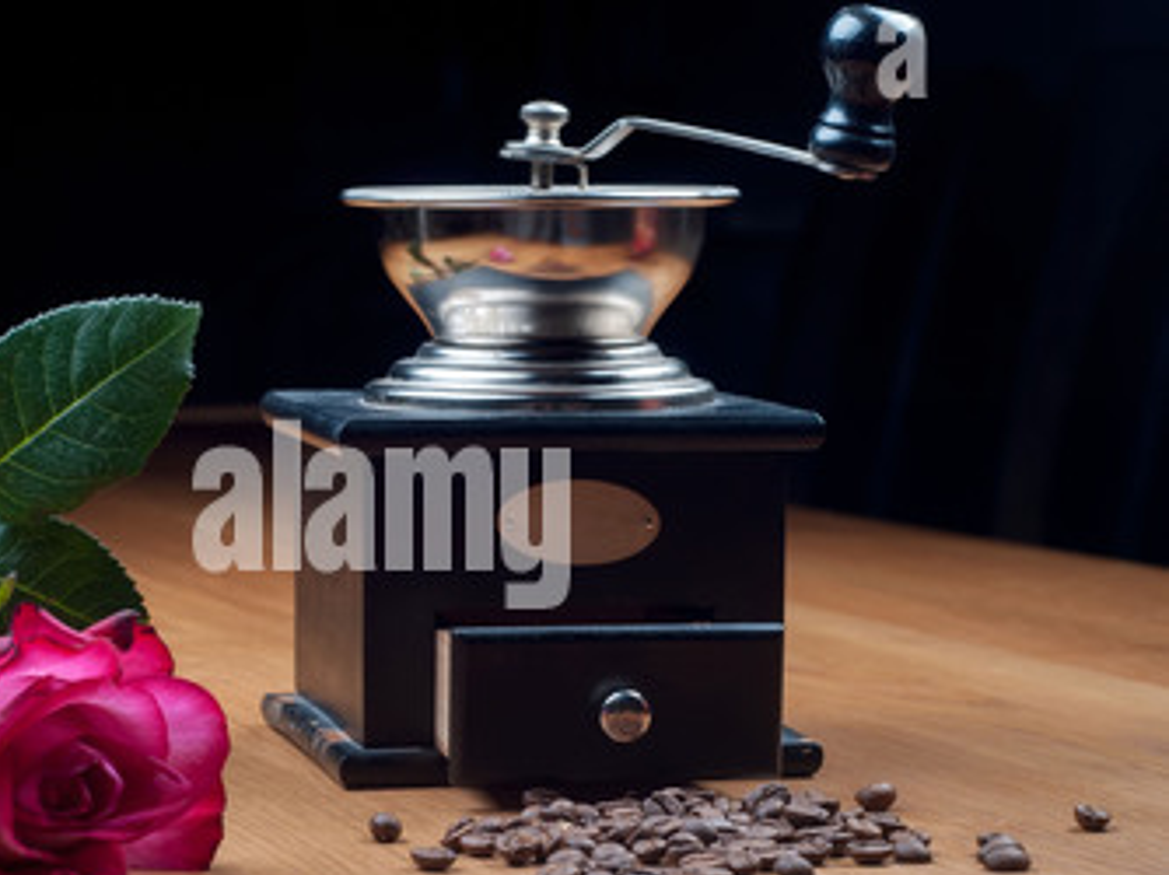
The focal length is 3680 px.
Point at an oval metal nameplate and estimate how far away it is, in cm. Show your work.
Pixel: (586, 523)
Edge pixels: (498, 519), (659, 523)
Apparent size = sqrt((659 - 498)^2 + (523 - 519)^2) = 161 px
Physical size ≈ 4.3 cm
Depth = focal length * physical size / apparent size = 3680 * 4.3 / 161 = 98.3 cm
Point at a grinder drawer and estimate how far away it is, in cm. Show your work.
Pixel: (607, 705)
Edge pixels: (439, 708), (778, 698)
Apparent size = sqrt((778 - 439)^2 + (708 - 698)^2) = 339 px
Physical size ≈ 8.8 cm
Depth = focal length * physical size / apparent size = 3680 * 8.8 / 339 = 95.5 cm
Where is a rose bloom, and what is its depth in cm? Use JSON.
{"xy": [33, 764], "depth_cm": 81.5}
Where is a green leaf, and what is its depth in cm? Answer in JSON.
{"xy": [68, 404], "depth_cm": 88.3}
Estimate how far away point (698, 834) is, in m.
0.894
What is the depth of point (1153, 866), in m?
0.881
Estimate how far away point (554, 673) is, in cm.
95.2
